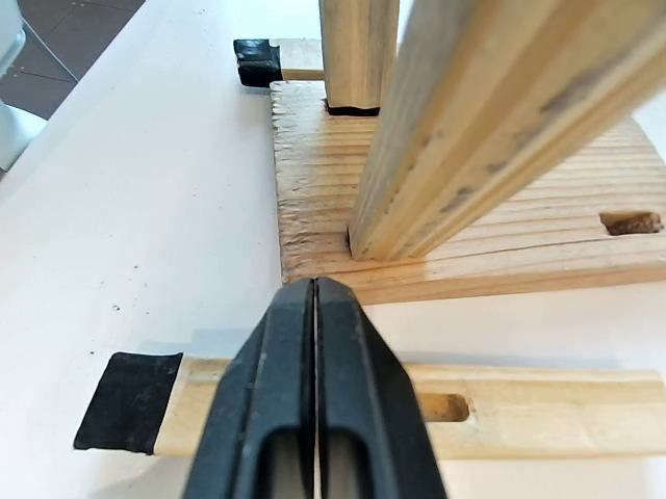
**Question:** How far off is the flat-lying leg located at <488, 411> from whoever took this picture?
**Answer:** 11.5 cm

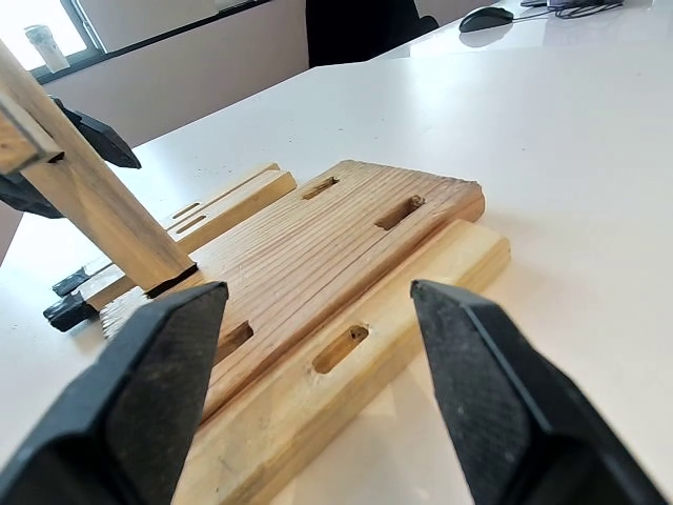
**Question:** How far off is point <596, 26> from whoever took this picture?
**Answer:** 45.0 cm

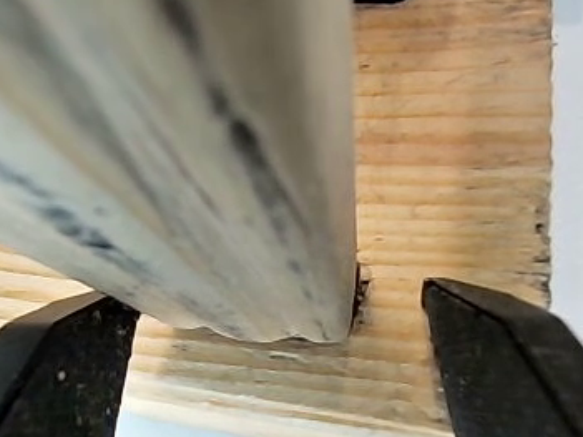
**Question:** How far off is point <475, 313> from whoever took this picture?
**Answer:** 7.9 cm

